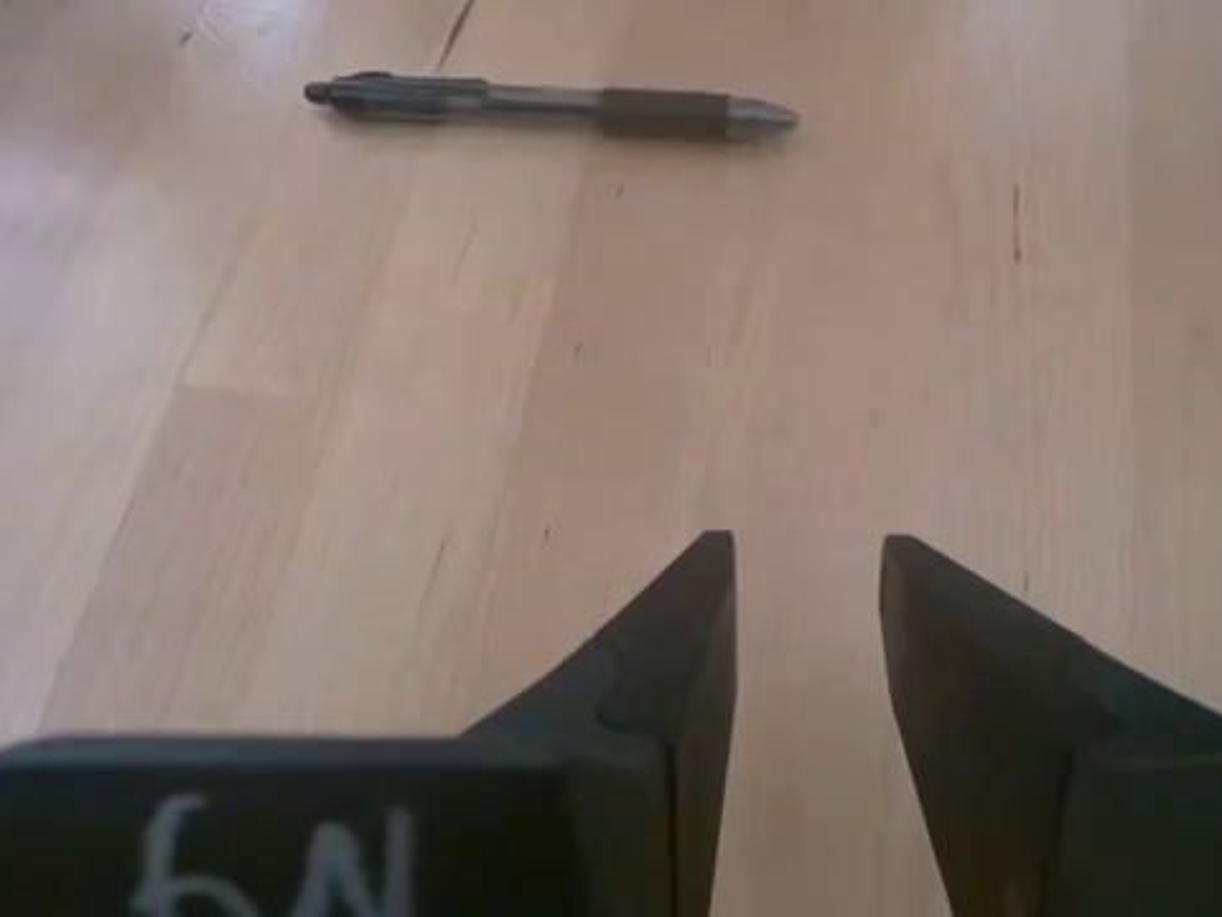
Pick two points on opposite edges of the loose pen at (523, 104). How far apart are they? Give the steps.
Real size ≈ 14.2 cm
Edge pixels: (303, 91), (796, 122)
Size in the image = √((796 - 303)² + (122 - 91)²) = 494 px
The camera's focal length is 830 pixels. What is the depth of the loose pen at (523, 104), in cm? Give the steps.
Depth = focal length · real size / size in the image = 830 · 14.2 / 494 = 23.9 cm
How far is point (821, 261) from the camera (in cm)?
20.7
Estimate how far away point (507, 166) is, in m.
0.226
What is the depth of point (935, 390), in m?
0.192
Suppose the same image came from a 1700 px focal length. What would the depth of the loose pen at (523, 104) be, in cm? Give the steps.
Depth = focal length · real size / size in the image = 1700 · 14.2 / 494 = 48.9 cm
